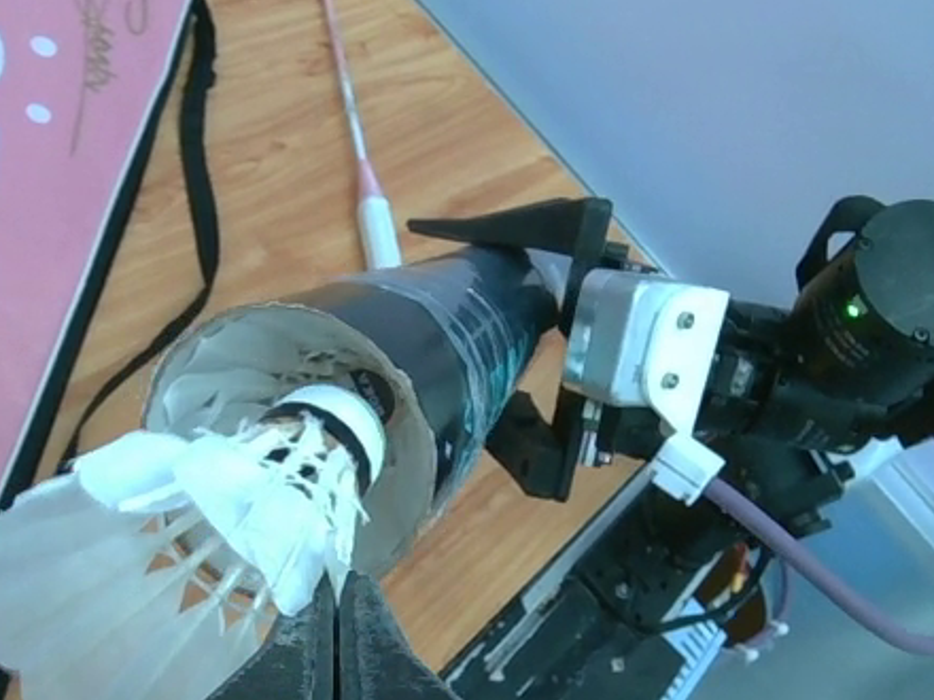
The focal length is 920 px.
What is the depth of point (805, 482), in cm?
56.3
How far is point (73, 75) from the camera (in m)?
0.629
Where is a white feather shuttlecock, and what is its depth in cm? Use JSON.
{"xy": [145, 563], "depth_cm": 14.6}
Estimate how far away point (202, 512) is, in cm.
14.4
